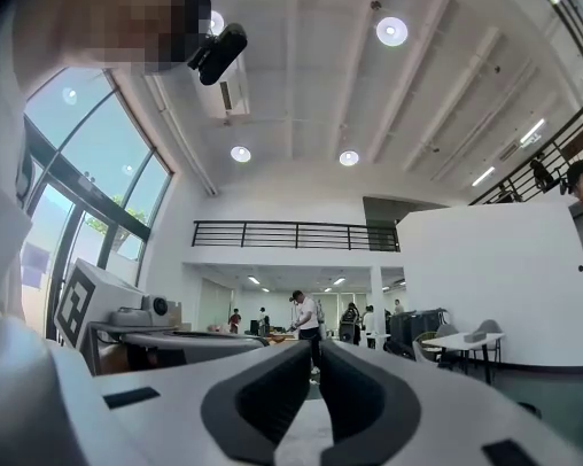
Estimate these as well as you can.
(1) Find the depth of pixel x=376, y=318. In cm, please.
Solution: 373.6 centimeters
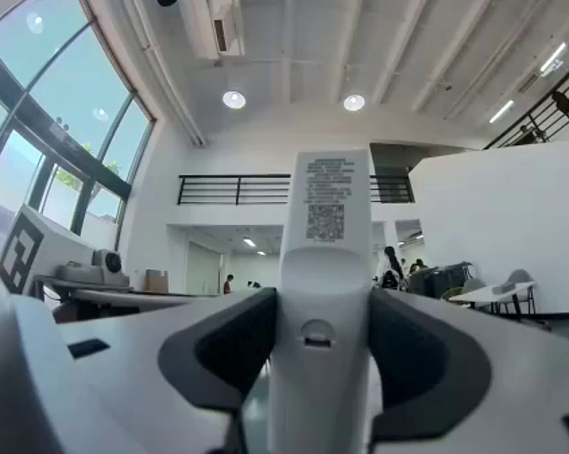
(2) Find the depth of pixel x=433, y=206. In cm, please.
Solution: 384.1 centimeters
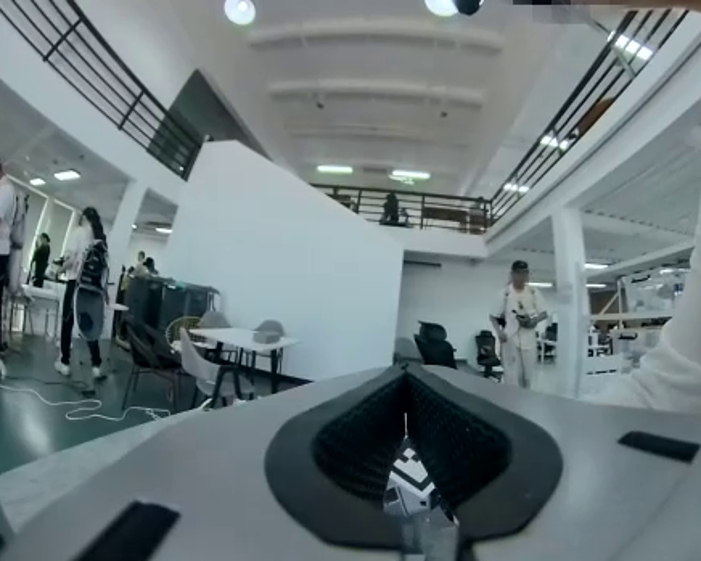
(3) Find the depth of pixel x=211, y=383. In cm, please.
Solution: 156.2 centimeters
